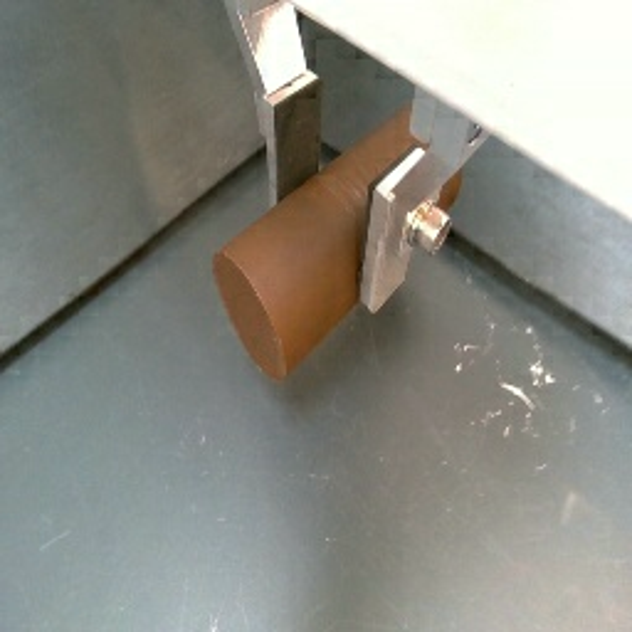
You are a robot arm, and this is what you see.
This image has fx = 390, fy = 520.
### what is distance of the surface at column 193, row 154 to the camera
217 mm

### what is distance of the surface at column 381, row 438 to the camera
159 mm

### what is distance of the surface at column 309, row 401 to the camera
167 mm

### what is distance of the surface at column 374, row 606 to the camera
130 mm

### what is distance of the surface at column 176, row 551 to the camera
139 mm

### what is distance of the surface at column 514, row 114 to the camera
67 mm

